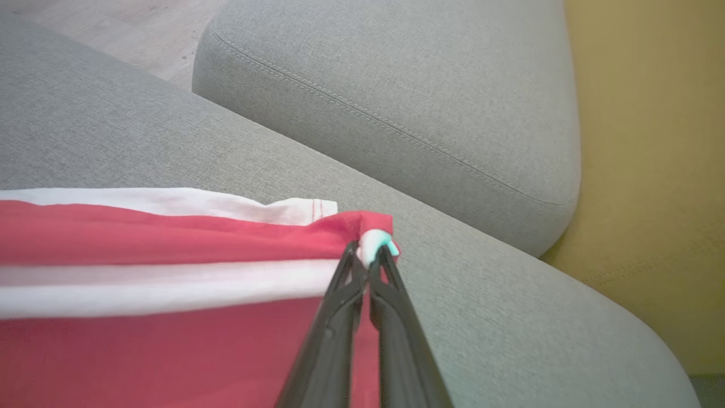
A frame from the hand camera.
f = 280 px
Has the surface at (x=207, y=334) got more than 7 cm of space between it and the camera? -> Yes.
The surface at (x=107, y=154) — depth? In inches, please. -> 6.7 in.
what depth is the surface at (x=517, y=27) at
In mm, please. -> 492 mm.
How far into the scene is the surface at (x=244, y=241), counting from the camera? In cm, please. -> 14.4 cm.
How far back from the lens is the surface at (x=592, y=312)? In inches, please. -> 9.4 in.
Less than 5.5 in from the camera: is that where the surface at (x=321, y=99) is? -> No.
